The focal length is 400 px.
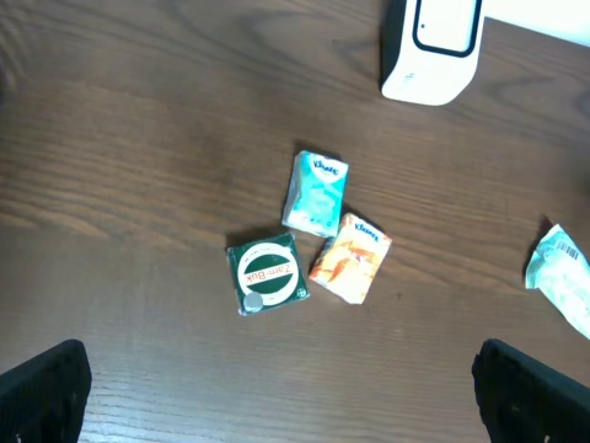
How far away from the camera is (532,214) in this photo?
48.2 cm

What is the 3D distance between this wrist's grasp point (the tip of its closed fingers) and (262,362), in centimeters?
29.1

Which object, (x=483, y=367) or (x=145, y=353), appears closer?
(x=483, y=367)

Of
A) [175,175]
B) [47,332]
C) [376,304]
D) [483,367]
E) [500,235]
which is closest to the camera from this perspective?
[483,367]

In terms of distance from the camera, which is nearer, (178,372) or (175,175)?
(178,372)

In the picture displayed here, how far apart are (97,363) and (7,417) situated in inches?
11.80

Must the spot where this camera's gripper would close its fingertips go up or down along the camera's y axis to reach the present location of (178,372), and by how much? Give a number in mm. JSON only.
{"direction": "down", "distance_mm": 100}

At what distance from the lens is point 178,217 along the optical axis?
374 mm

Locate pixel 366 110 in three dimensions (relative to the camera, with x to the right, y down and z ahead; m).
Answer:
(0.080, -0.124, 0.450)

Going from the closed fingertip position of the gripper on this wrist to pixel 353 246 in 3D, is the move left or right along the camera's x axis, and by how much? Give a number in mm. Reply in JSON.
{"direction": "right", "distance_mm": 60}

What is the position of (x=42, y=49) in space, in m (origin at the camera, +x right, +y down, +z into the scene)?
(-0.243, -0.165, 0.370)

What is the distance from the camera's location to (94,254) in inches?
13.72

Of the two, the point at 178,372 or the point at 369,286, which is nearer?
the point at 178,372

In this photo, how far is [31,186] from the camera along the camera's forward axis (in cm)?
34.5

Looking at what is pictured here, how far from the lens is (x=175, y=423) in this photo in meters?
0.34

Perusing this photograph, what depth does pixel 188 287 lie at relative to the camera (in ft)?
1.20

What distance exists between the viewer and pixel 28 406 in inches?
2.98

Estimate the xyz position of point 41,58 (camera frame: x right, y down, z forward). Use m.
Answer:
(-0.243, -0.156, 0.369)

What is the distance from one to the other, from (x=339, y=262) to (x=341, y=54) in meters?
0.24

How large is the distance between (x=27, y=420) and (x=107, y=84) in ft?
1.22

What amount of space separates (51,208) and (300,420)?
297mm

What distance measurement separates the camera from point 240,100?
0.41 metres

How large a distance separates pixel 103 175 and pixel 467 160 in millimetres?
395

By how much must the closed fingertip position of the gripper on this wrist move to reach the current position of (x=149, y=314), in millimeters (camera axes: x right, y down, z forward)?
(-126, 49, 256)

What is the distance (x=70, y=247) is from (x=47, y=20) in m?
0.23

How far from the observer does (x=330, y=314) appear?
15.51 inches

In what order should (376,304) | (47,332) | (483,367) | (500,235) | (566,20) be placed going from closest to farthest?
(483,367) < (47,332) < (376,304) < (500,235) < (566,20)
